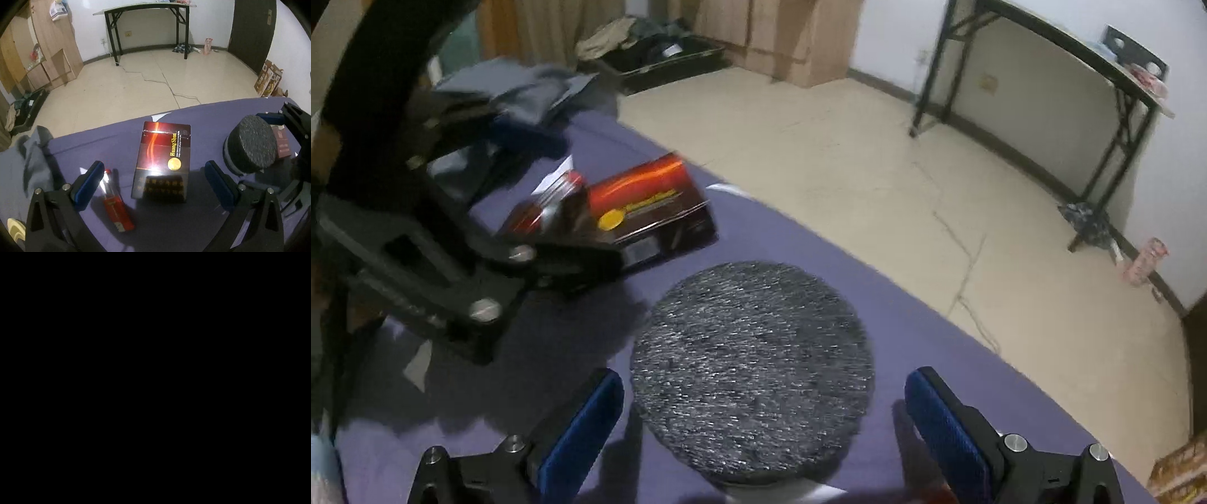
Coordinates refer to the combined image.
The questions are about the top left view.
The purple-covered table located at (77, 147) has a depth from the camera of fourteen centimetres.
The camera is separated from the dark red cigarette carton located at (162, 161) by twelve centimetres.
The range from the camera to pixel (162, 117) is sixteen centimetres.
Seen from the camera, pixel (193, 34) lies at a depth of one hundred thirty centimetres.
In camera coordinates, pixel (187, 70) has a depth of one hundred six centimetres.
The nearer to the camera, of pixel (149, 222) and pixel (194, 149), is pixel (149, 222).
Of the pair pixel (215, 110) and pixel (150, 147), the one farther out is pixel (215, 110).
